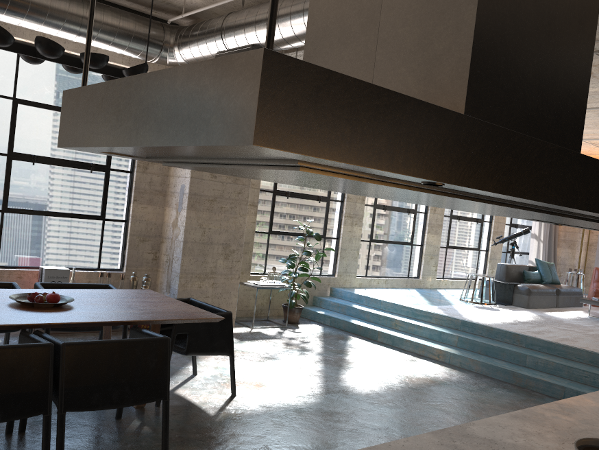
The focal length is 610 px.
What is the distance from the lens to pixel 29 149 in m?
6.98

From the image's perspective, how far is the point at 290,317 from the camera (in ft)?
29.0

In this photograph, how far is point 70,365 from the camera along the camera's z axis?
3540 mm

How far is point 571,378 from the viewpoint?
6.54m

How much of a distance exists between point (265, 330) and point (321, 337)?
0.76 metres

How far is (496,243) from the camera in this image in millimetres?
12522

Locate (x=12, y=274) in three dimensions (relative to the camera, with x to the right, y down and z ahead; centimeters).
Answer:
(-322, 56, 691)

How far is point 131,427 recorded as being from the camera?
4282mm

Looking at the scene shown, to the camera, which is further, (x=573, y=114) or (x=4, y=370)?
(x=4, y=370)

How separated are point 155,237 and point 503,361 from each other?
4623 millimetres

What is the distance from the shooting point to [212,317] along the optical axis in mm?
4697

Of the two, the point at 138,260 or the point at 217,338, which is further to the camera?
the point at 138,260

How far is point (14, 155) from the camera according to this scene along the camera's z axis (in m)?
6.87

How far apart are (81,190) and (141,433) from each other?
3.99 metres

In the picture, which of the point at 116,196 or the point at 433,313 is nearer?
the point at 116,196

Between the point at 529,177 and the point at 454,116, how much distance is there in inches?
7.9

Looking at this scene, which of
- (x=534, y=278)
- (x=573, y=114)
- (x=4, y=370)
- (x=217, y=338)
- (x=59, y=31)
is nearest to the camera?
(x=573, y=114)

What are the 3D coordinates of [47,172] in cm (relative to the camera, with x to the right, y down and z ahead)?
(-292, -61, 713)

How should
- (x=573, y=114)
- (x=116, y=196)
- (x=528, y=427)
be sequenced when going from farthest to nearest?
(x=116, y=196) → (x=528, y=427) → (x=573, y=114)

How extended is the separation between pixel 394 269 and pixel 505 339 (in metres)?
3.76

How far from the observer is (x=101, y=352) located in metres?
3.66

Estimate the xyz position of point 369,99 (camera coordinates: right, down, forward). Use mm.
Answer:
(76, -136, 660)

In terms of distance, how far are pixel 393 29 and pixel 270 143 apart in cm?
53
